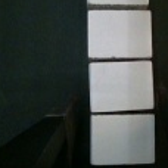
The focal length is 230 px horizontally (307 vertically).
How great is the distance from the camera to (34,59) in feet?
0.550

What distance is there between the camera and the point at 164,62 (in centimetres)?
16.2

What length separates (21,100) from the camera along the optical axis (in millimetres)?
168

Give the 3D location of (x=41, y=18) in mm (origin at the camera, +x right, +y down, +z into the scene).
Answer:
(-29, -35, 168)

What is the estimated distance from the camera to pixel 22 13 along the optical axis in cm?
16.9

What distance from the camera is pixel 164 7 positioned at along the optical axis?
163 mm

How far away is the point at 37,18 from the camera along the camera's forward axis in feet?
0.551

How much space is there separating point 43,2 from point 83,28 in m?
0.032

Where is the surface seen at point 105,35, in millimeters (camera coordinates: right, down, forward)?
(13, -22, 138)

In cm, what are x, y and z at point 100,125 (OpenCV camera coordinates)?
(1.0, 1.8, 13.4)

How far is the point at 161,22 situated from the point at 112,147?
0.079 m

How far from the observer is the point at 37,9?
168 mm

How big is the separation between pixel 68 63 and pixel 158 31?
0.067m

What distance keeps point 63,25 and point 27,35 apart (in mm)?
26

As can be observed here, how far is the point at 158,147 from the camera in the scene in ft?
0.532

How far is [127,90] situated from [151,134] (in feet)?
0.078

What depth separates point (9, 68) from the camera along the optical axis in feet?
0.553
